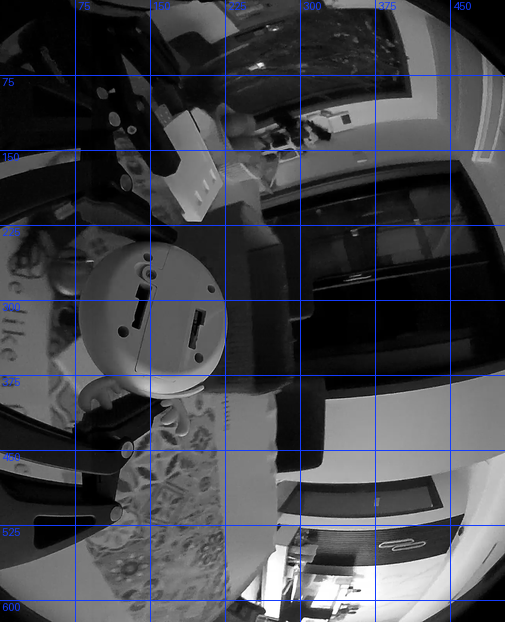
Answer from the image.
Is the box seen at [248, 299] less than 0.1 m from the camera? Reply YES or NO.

NO

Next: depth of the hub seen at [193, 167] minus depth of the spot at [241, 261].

-0.107 m

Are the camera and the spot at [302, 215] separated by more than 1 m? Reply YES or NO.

YES

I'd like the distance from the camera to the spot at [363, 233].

1.450 m

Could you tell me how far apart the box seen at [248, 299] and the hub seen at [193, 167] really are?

0.137 m

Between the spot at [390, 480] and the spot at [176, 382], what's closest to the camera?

the spot at [176, 382]

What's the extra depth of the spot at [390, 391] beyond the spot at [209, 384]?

0.884 m

